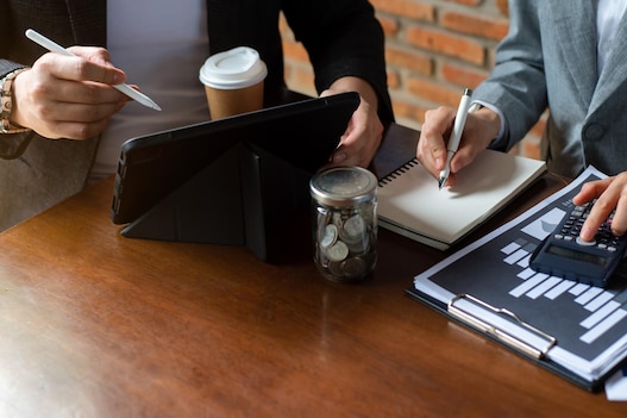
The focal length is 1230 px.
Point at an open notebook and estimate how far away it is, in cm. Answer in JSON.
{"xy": [453, 203], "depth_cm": 122.1}
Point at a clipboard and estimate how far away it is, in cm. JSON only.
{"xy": [507, 338], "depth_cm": 104.4}
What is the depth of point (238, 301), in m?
1.102
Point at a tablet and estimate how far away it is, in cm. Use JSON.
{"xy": [220, 136], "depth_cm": 111.2}
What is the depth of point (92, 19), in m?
1.366
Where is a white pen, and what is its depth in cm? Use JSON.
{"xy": [68, 52], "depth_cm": 120.7}
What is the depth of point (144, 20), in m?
1.428
